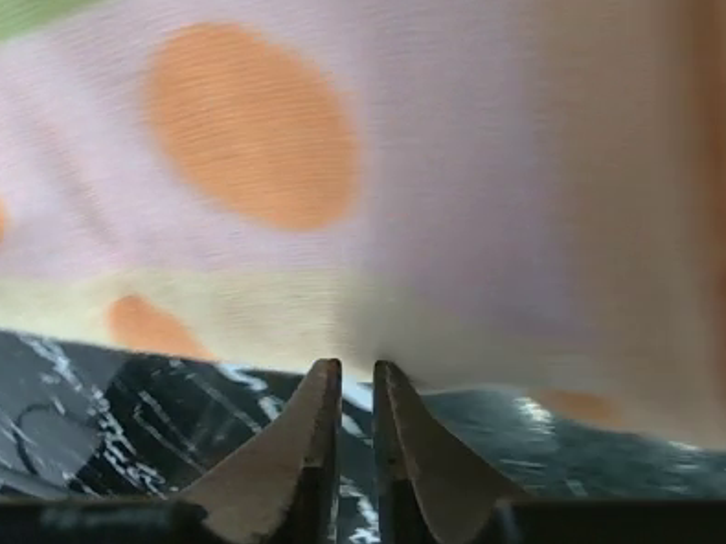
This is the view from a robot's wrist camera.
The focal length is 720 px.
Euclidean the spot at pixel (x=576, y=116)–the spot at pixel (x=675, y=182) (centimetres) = 1.7
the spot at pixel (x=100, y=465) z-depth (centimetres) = 41.3
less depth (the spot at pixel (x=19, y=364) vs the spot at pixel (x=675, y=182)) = spot at pixel (x=675, y=182)
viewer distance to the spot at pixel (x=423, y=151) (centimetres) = 11.8
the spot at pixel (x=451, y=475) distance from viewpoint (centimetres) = 8.8
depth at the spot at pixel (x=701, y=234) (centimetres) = 10.5
